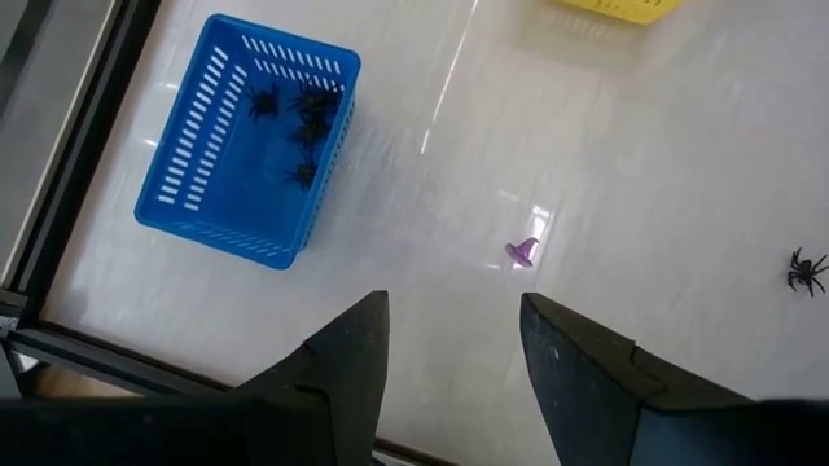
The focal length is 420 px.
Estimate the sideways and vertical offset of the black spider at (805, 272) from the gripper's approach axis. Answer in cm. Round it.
Right 28 centimetres and down 7 centimetres.

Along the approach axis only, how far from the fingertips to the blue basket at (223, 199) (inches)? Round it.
Approx. 9 inches.

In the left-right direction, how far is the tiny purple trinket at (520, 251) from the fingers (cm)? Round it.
Right 7 centimetres.

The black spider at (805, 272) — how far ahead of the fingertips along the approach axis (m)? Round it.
Approx. 0.19 metres.

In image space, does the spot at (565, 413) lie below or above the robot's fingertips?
Below.

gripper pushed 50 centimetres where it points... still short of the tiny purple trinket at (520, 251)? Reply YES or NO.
NO.

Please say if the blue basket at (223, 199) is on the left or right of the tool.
Left.

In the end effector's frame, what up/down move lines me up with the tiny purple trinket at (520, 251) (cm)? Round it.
Down 6 centimetres.

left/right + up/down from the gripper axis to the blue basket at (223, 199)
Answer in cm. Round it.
Left 16 centimetres and down 3 centimetres.

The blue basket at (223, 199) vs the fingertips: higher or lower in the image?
Higher.

